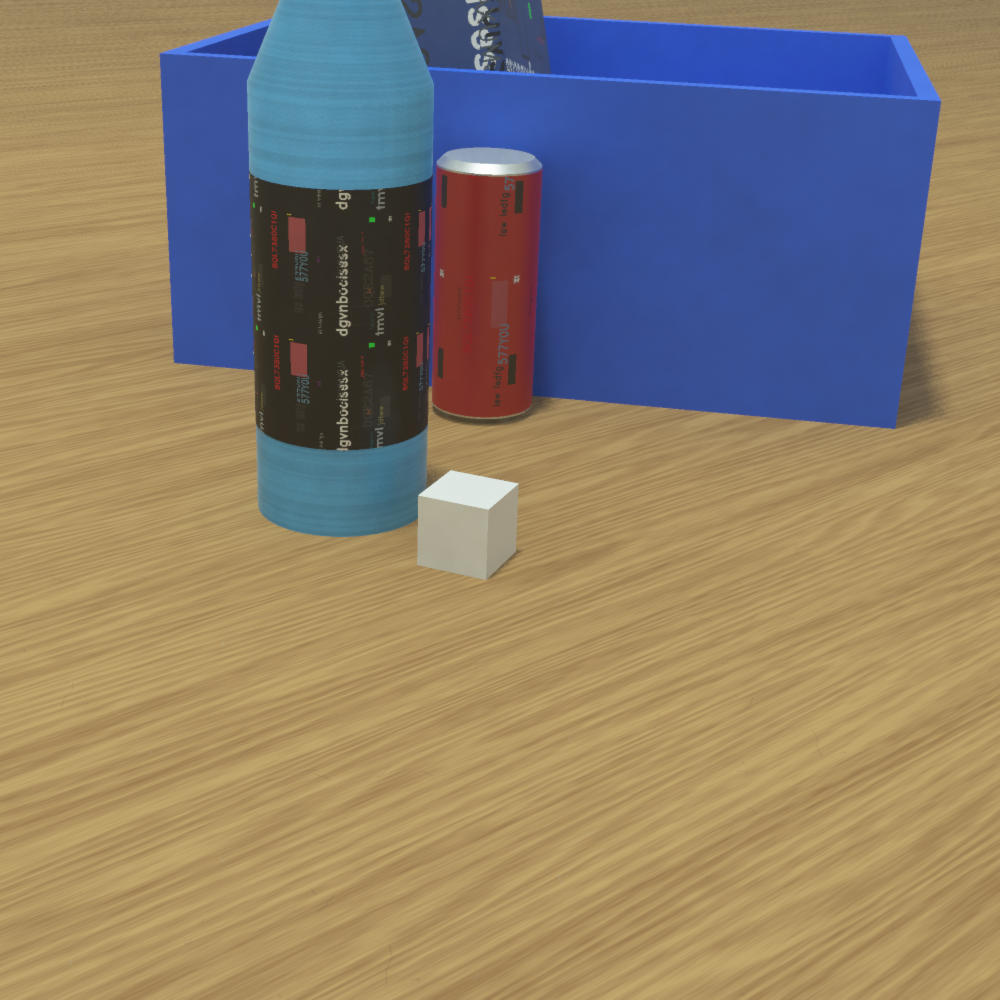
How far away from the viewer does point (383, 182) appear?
2.056 ft

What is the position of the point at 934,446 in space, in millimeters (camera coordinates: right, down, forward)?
(223, -27, 811)

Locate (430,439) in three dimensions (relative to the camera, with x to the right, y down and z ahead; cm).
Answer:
(-3.5, -3.0, 79.4)

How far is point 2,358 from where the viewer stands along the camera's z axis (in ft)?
2.919

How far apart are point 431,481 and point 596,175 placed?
0.191 metres

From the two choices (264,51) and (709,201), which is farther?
(709,201)

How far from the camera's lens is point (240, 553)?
661mm

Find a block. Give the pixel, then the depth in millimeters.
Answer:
(467,524), 640 millimeters

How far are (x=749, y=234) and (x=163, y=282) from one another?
427 millimetres

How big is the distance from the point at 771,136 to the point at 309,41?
10.83 inches

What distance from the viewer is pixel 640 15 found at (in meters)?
2.822

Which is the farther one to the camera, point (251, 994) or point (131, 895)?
point (131, 895)

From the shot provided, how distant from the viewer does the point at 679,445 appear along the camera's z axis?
0.799m

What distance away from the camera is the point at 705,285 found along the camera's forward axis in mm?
823

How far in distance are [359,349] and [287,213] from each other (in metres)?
0.062

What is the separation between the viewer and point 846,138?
2.567ft

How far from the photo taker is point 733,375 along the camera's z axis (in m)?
0.838

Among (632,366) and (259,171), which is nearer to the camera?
(259,171)
